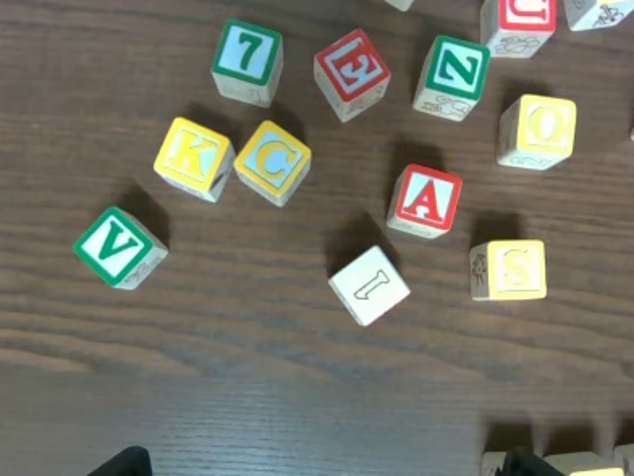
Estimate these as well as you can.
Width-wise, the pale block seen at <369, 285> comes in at 3 cm.
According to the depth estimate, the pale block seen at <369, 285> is 26 cm from the camera.
